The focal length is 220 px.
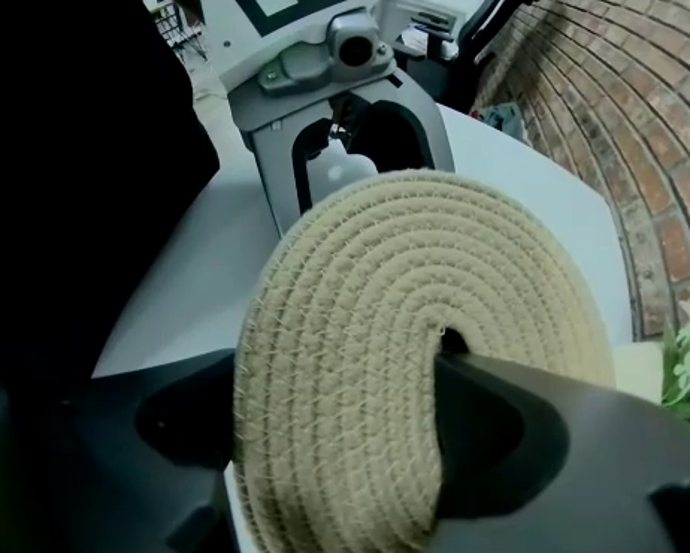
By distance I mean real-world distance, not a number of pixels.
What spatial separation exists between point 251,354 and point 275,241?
0.148 m

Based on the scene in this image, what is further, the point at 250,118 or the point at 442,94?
the point at 442,94

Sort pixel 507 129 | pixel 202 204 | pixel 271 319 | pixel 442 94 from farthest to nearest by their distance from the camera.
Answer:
pixel 442 94 → pixel 507 129 → pixel 202 204 → pixel 271 319

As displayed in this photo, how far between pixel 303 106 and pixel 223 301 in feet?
0.553

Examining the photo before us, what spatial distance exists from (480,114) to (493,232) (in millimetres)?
880

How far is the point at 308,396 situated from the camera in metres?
0.074

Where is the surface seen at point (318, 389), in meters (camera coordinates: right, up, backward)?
(-0.009, -0.039, -0.075)

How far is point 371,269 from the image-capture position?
3.50 inches

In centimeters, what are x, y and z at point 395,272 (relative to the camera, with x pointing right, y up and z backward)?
(2.0, 0.1, -9.0)

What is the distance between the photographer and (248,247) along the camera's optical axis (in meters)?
0.199

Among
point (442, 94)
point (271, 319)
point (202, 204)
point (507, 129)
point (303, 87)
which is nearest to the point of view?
point (271, 319)

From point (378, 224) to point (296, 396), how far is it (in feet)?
0.236

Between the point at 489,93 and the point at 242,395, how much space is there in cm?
174.2

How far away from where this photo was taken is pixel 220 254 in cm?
19.6

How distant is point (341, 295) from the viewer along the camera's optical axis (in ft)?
0.275

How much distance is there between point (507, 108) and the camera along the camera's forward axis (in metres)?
0.546

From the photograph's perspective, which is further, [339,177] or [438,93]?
[438,93]

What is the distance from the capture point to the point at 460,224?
94 millimetres

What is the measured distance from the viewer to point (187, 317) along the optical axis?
0.596ft

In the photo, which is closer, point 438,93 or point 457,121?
point 457,121

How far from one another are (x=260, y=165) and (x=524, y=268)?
14.5cm

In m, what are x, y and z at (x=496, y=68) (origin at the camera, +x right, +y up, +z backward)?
(0.969, 1.249, -0.884)

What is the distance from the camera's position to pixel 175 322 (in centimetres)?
18.0
